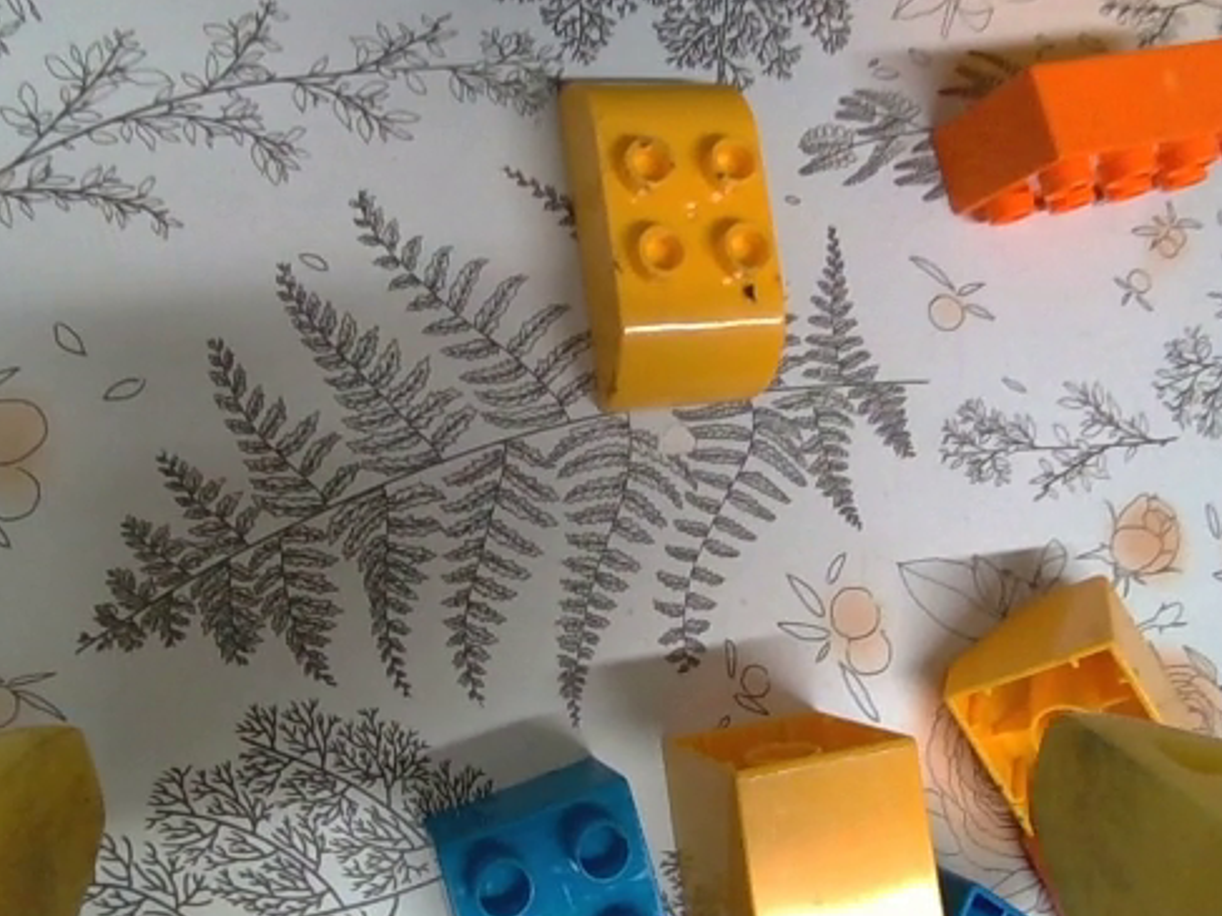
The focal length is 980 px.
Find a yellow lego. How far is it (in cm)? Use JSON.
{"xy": [801, 862], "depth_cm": 14.6}
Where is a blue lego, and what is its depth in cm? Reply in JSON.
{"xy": [550, 897], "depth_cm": 14.9}
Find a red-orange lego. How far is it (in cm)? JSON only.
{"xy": [1115, 116], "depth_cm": 18.5}
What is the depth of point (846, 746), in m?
0.153
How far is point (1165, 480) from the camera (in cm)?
21.2
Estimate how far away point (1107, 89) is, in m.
0.186
